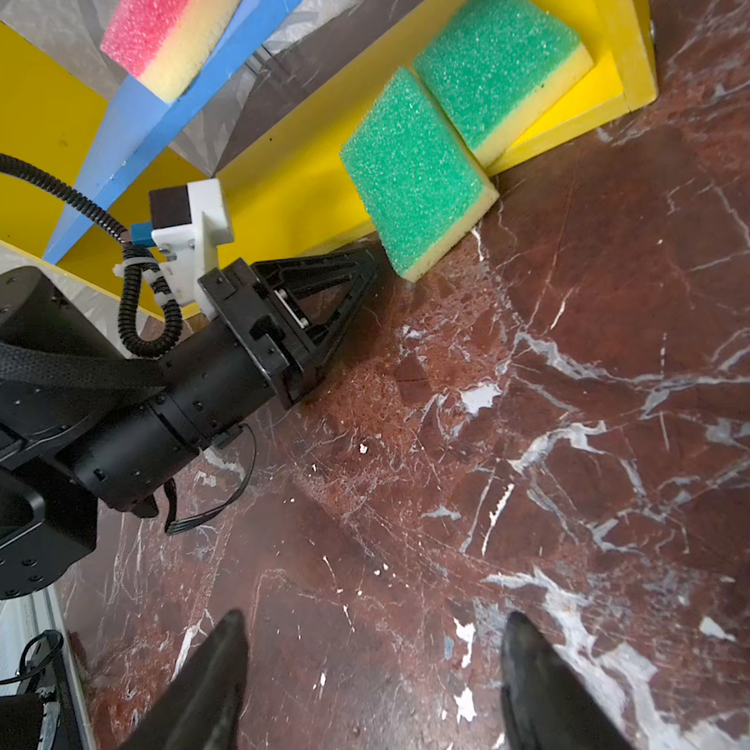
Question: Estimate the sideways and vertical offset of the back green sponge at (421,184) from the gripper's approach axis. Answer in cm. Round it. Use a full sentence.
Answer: To center the back green sponge at (421,184) on the tool axis, the gripper moves 4 cm to the right and 6 cm up.

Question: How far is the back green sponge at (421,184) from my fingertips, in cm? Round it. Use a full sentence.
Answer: The separation between the fingertips and the back green sponge at (421,184) measures 24 cm.

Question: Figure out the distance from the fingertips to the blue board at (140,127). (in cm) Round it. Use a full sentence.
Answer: The distance separating the blue board from the fingertips is 33 cm.

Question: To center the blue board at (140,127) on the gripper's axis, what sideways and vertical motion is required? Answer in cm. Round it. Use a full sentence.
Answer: Aligning the claw with the blue board at (140,127) in the tool frame takes 15 cm to the left and 9 cm up.

